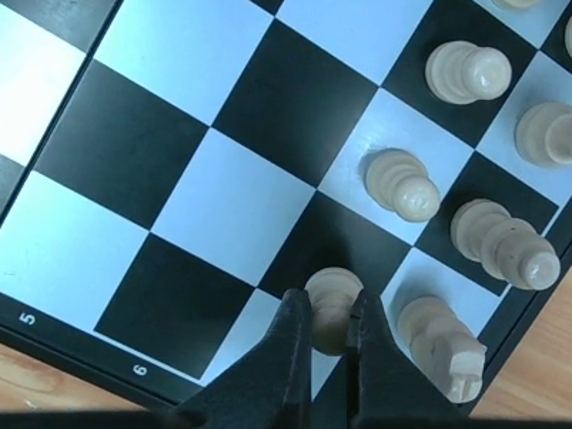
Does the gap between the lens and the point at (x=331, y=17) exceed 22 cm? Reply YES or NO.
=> NO.
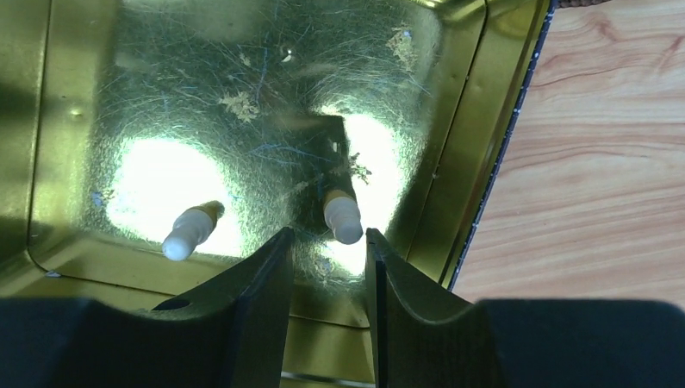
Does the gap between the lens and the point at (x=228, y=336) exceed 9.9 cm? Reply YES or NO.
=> NO.
